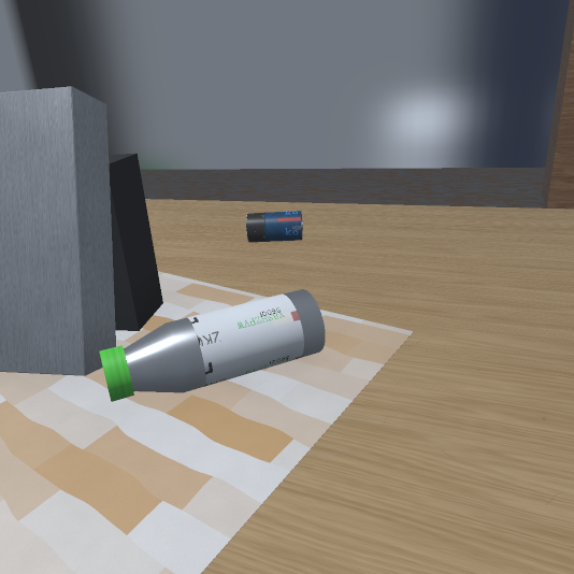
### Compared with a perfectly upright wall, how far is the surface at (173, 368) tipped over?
Approximately 13°

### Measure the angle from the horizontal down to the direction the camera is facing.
Approximately 23°

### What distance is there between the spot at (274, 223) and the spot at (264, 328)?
Approximately 26 centimeters

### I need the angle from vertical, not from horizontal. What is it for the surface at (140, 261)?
Approximately 0°

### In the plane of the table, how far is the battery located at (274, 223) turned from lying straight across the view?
Approximately 3°

